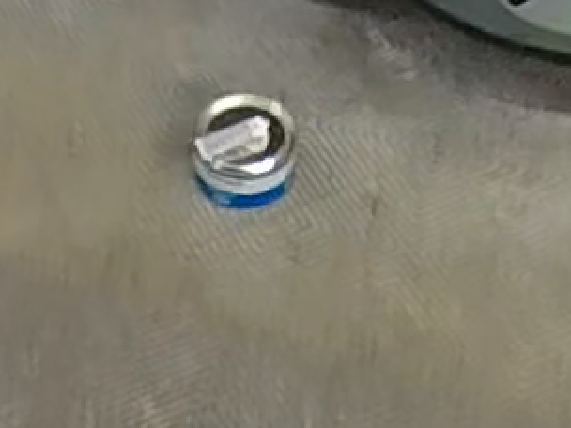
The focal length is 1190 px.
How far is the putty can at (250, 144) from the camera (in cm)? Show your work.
Endpoints: (243, 93), (243, 209)
Physical span ~ 17.2 cm
Span in the image = 209 - 93 = 116 px
Depth = focal length * physical span / span in the image = 1190 * 17.2 / 116 = 176.4 cm
